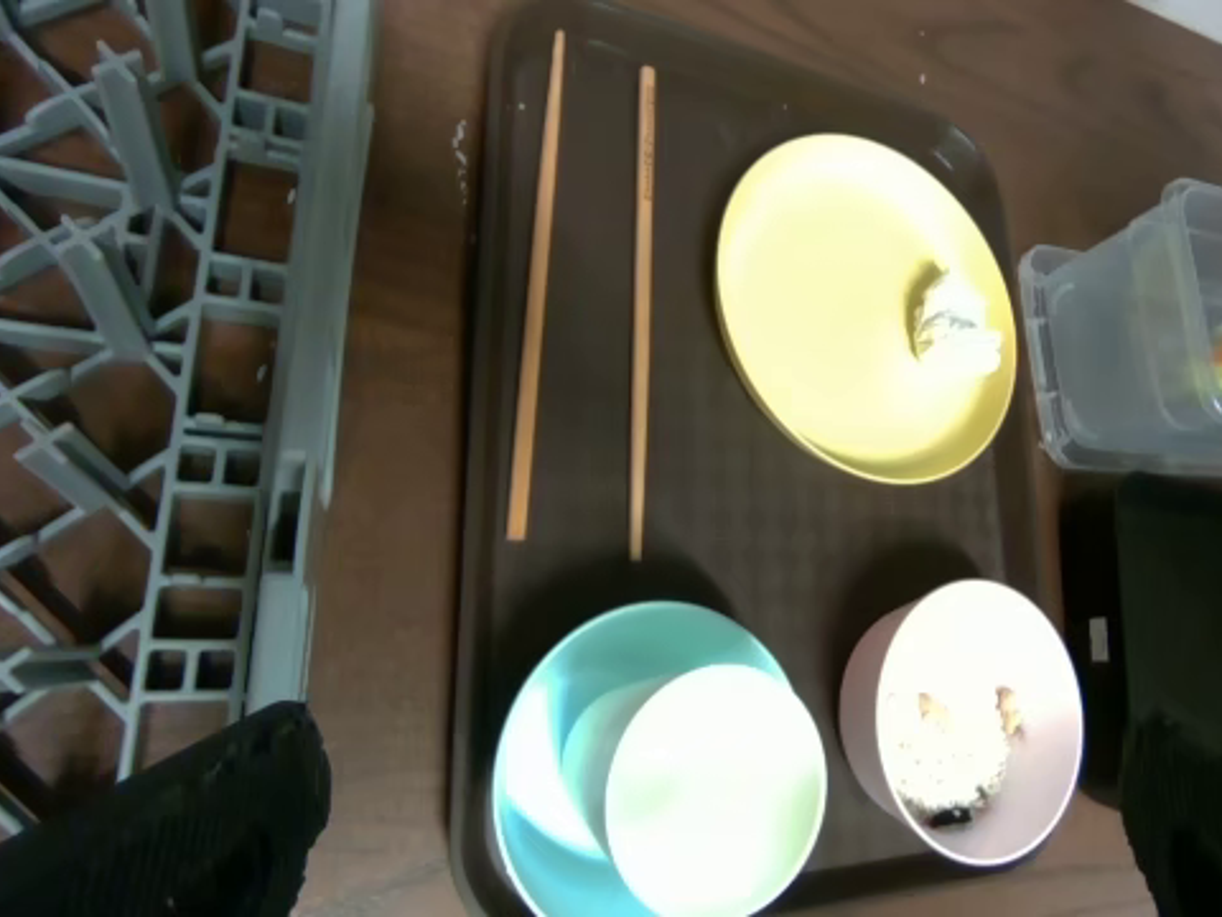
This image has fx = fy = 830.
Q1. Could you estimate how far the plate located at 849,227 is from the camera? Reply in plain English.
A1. It's about 44.0cm away.

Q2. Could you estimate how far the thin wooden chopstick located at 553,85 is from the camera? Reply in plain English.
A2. It's about 37.8cm away.

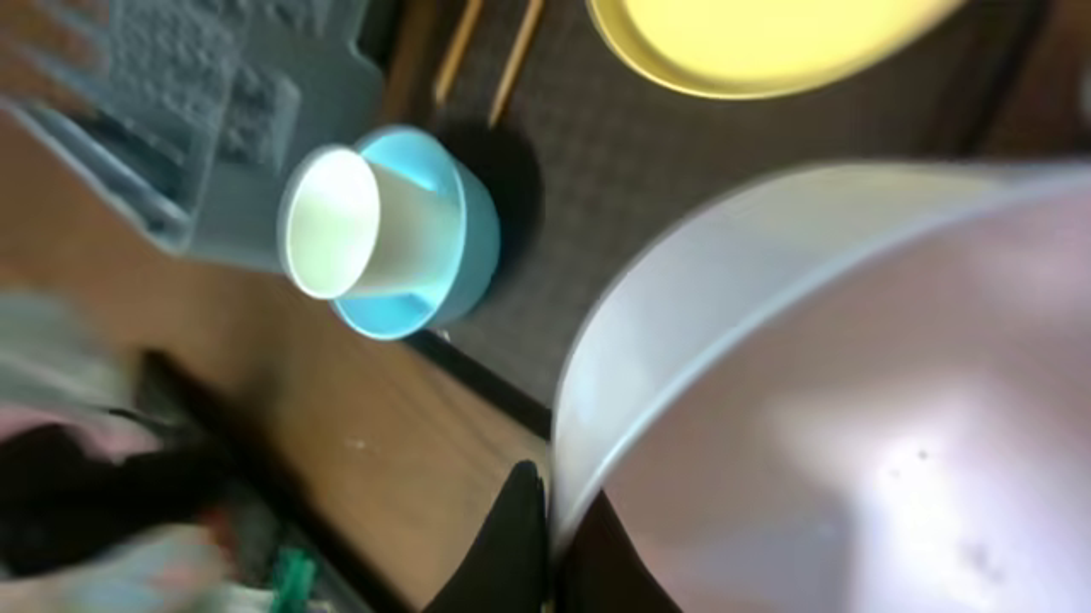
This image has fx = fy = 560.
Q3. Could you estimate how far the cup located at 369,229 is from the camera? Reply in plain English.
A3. It's about 26.2cm away.

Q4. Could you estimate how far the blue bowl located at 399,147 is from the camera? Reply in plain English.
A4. It's about 31.5cm away.

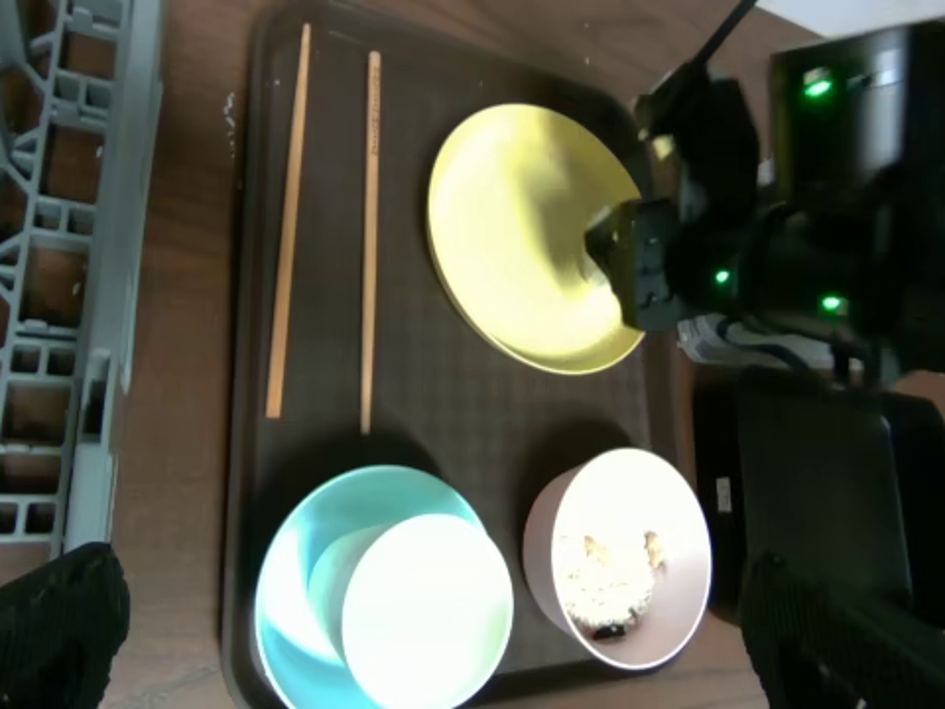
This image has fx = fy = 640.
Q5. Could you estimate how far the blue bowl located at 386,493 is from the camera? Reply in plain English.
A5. It's about 30.2cm away.

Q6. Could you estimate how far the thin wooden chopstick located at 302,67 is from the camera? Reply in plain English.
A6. It's about 37.8cm away.

